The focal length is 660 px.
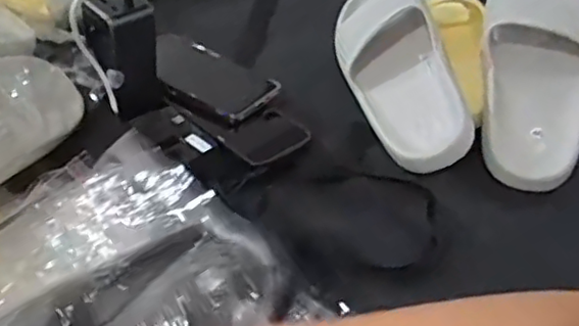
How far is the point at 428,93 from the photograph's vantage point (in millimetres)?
664

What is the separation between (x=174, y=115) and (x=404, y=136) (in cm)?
22.3

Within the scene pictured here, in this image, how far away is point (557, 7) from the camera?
0.728 meters

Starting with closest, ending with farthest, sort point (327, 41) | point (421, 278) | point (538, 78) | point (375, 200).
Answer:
point (421, 278), point (375, 200), point (538, 78), point (327, 41)

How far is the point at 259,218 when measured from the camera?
566 millimetres

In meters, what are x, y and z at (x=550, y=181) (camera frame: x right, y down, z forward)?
(0.233, 0.016, 0.624)

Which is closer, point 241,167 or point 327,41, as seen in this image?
point 241,167

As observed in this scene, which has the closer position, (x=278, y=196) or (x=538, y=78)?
(x=278, y=196)

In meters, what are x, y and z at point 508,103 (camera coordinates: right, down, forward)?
(0.212, -0.059, 0.670)

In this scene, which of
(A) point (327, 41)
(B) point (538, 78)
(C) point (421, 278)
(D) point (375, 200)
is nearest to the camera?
(C) point (421, 278)

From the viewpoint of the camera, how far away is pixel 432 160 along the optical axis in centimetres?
62.3

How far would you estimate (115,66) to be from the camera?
580 millimetres

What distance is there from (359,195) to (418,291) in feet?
0.339

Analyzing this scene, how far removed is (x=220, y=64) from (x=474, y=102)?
0.269 metres

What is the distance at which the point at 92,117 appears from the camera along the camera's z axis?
1.980 feet

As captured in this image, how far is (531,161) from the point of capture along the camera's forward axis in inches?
25.44

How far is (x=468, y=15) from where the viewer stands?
80.2 cm

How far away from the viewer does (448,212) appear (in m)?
0.601

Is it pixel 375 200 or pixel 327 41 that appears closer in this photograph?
pixel 375 200

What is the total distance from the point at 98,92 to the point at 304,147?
198 mm

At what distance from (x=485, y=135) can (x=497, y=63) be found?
0.087 meters

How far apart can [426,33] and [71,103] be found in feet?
1.190

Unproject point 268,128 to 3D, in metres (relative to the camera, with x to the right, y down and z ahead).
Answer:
(-0.021, -0.033, 0.629)
